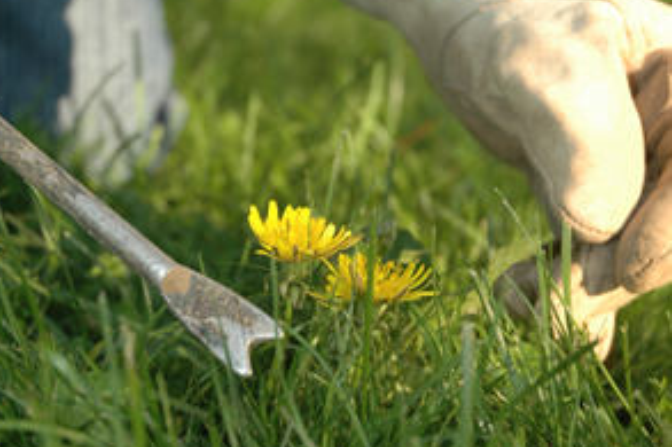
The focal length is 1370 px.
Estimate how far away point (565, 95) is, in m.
0.612
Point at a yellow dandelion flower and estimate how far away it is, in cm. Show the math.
Location: (299, 234)
Endpoints: (251, 228), (356, 241)
Size in the image = √((356 - 251)² + (241 - 228)²) = 106 px
Real size ≈ 4.4 cm
Depth = focal length · real size / size in the image = 1370 · 4.4 / 106 = 56.9 cm
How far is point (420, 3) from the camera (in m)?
0.694
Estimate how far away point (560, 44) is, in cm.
62.0
